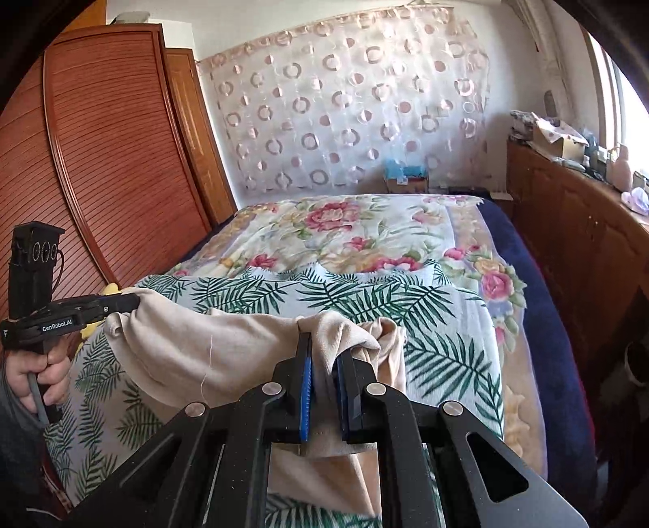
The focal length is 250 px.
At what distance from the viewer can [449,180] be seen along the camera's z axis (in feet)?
5.363

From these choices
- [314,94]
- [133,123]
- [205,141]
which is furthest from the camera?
[205,141]

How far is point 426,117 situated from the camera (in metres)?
1.410

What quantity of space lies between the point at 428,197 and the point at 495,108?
1069 millimetres

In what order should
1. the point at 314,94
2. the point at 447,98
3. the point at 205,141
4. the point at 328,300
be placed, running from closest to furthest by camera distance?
the point at 328,300, the point at 447,98, the point at 314,94, the point at 205,141

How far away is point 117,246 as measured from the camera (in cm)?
76.3

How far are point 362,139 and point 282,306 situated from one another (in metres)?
1.734

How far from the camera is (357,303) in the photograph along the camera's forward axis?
294 millimetres

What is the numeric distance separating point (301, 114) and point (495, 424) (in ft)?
6.614

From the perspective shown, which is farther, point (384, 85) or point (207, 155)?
point (207, 155)

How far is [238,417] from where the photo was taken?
0.069 m

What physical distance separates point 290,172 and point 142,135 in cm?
130.0

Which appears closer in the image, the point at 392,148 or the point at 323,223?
the point at 323,223

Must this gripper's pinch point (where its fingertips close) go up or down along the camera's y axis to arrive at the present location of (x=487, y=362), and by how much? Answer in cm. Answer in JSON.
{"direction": "down", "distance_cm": 4.1}

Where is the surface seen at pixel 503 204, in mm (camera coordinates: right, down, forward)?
(1311, -551, 1456)

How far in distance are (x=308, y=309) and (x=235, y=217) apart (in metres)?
1.194

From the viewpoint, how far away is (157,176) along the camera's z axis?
36.16 inches

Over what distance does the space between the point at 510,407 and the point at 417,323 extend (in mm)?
353

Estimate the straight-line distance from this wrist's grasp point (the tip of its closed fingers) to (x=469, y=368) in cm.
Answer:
15.3

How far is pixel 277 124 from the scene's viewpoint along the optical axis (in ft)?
5.543

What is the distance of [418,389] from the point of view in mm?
193

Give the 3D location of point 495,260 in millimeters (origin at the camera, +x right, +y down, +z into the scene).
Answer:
(556, -61, 686)

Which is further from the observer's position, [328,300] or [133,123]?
[133,123]

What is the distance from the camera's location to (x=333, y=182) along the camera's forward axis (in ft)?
6.255

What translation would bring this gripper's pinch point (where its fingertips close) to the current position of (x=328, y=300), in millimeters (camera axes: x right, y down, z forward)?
(4, -10, 178)

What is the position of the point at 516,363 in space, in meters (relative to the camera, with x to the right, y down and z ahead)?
(0.419, 0.183, 0.413)

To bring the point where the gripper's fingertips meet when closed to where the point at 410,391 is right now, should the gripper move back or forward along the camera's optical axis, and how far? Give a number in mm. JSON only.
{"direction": "forward", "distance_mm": 63}
